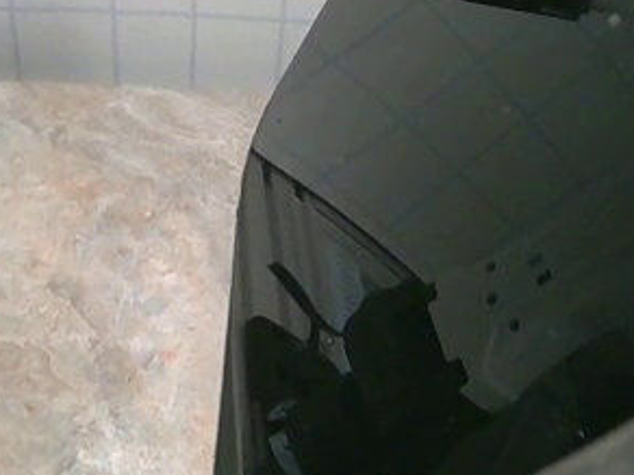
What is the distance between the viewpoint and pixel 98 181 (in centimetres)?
54.5

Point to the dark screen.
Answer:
(489, 241)

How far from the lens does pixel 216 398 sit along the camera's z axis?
1.373 ft

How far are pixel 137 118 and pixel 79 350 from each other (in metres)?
0.224

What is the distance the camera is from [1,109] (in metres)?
0.596

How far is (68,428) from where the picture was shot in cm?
39.5

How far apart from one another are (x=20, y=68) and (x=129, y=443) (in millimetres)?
410

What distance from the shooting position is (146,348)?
44.0 cm

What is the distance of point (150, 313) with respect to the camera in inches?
18.10

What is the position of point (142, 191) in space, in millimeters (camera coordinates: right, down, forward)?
(-112, -29, 541)

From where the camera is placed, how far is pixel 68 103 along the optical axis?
612 mm

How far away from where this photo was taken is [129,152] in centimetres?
57.1

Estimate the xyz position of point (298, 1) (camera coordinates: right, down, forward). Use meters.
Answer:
(-0.015, -0.186, 0.677)
